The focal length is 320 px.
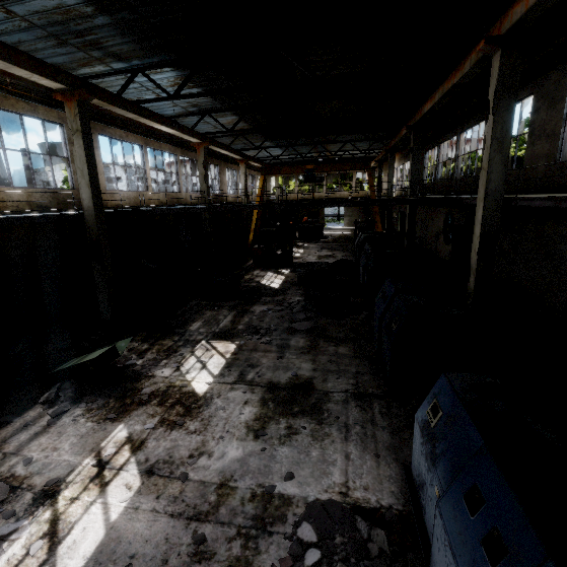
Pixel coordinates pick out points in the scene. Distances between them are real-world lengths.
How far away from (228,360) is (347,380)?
3203 millimetres

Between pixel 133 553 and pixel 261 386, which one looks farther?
pixel 261 386

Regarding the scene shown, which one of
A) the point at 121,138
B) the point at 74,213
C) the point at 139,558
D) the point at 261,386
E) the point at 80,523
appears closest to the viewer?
the point at 139,558

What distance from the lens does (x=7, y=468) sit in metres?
5.30

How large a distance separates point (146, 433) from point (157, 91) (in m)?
15.8

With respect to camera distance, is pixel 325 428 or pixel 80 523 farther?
pixel 325 428

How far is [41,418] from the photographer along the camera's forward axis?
21.5 feet

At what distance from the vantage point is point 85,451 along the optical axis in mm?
5644

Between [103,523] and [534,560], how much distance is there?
4858 mm

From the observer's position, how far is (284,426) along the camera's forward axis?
6234 mm

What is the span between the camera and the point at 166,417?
21.5 ft

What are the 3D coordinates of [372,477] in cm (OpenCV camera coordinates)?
(136, 299, 509)

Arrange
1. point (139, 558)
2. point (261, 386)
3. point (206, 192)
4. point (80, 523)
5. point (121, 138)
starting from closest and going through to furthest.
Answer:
1. point (139, 558)
2. point (80, 523)
3. point (261, 386)
4. point (121, 138)
5. point (206, 192)

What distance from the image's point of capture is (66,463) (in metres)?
5.40

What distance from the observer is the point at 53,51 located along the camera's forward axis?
10909mm

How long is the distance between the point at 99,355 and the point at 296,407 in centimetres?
465

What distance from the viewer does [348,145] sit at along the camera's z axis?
116 ft

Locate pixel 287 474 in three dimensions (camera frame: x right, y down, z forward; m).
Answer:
(0.04, 2.99, 5.13)

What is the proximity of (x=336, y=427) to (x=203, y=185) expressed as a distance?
1756 cm

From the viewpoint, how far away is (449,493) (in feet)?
11.1

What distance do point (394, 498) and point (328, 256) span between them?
66.9 feet

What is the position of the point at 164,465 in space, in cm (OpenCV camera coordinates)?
(-199, 302, 535)
